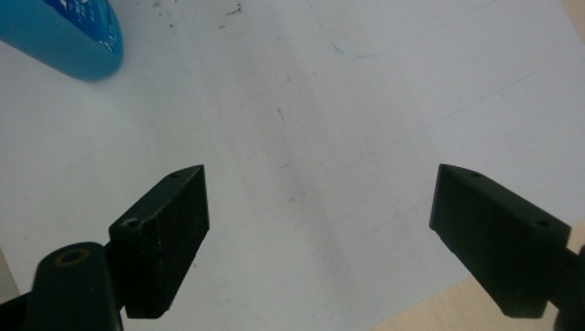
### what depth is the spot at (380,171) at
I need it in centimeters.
About 24.1 centimeters

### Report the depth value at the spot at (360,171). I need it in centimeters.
About 24.0 centimeters

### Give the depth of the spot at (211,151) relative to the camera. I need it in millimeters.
About 236 millimeters

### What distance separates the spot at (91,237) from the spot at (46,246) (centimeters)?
About 3.4 centimeters

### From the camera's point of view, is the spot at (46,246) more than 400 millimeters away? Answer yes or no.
No

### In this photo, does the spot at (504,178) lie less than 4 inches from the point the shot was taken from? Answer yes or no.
No

